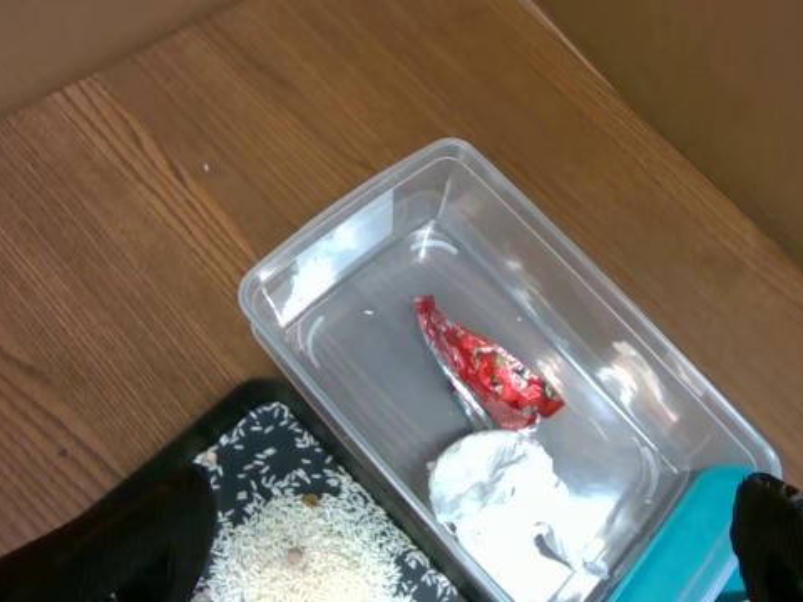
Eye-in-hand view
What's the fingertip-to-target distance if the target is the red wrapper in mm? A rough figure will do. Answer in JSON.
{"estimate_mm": 309}

